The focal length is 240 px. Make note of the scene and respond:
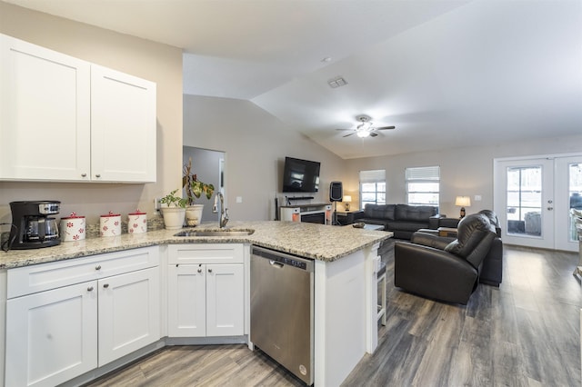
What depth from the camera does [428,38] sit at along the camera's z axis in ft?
9.43

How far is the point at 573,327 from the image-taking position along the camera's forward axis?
220 cm

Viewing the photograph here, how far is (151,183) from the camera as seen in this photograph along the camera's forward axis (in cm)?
228

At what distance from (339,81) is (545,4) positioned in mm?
2278

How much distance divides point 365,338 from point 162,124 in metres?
2.64

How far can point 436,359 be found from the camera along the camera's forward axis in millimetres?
1832

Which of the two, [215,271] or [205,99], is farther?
[205,99]

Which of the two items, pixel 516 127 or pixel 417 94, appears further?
pixel 516 127

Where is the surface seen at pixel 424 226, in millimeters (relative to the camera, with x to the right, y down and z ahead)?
(3318, 827, 6098)

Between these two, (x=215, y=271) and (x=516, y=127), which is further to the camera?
(x=516, y=127)

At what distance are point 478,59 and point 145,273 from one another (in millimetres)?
4375

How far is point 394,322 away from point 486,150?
5.52 metres

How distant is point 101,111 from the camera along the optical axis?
188cm

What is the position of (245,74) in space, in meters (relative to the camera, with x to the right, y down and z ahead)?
(-0.61, -1.62, 3.32)

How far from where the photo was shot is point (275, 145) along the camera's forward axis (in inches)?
227

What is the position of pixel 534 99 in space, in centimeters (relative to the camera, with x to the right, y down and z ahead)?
(382, -148, 384)

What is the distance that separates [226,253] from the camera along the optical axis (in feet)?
6.26

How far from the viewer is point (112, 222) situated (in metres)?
2.04

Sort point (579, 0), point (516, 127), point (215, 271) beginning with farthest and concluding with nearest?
point (516, 127) → point (579, 0) → point (215, 271)

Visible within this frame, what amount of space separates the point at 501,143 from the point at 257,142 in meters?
5.56

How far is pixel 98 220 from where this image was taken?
208 cm

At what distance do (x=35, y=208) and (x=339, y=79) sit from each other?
383cm

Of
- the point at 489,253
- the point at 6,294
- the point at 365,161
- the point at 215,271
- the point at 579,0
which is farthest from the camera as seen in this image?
the point at 365,161
